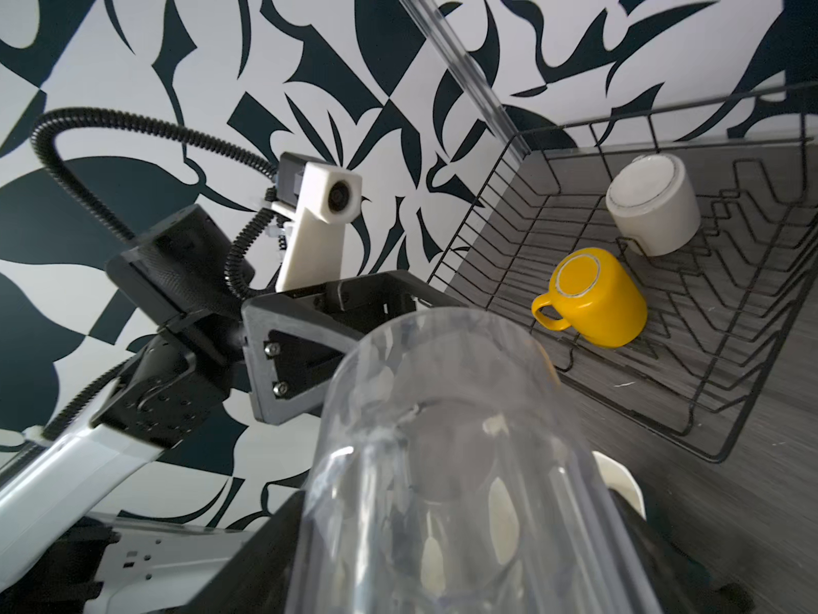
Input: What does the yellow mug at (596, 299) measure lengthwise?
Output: 11.5cm.
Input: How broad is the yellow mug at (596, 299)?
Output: 7.9cm.
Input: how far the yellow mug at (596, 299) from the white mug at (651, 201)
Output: 12.2cm.
